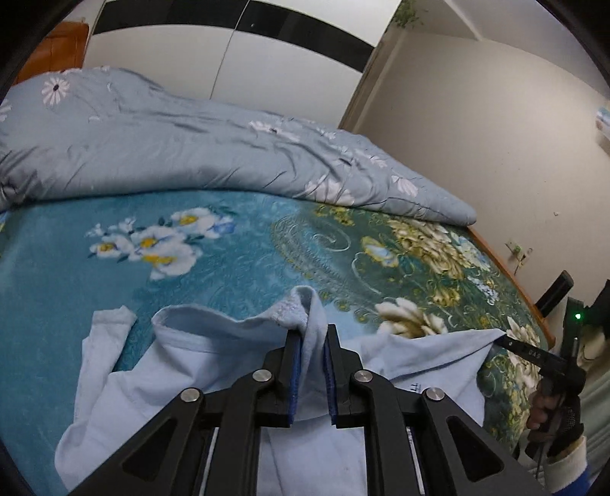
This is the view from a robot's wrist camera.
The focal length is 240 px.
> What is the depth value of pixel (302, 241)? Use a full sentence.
The distance from the camera to pixel (302, 241) is 0.374 meters.
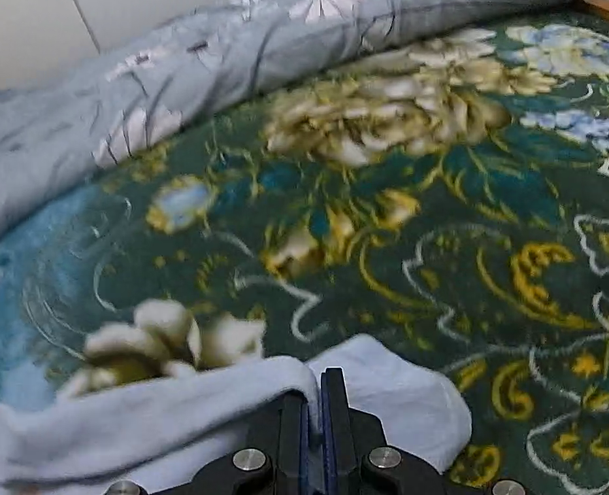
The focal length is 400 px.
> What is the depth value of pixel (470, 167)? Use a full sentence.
The distance from the camera to pixel (470, 167) is 0.269 meters.
